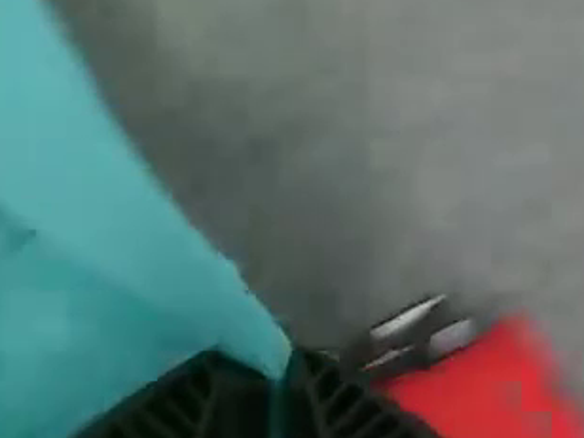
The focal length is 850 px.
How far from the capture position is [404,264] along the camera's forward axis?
0.30 meters

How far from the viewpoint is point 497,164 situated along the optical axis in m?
0.33

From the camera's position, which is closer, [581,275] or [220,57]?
[220,57]

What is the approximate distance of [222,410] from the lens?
0.384ft

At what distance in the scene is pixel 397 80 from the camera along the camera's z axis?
1.015ft

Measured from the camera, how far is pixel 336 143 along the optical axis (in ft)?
0.95

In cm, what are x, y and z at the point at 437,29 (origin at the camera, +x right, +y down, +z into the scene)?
(5.5, -7.2, 32.3)

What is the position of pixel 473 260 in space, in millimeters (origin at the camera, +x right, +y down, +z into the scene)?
(68, 16, 319)

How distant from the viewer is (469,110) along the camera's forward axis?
32.7 centimetres

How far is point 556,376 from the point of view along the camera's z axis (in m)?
0.34

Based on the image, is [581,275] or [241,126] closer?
[241,126]

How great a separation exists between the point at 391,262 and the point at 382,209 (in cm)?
1.9

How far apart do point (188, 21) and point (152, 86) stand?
0.083 feet

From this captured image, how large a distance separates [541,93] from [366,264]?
11.8 centimetres

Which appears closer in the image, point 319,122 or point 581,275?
point 319,122

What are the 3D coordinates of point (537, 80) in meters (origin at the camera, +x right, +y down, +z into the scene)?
(0.102, -0.058, 0.350)

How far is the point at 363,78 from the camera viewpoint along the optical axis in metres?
0.30

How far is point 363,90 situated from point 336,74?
0.01 metres

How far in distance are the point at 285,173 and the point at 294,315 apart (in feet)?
0.15

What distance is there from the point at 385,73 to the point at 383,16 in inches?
0.85

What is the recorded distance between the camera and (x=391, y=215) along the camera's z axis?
30.1 cm
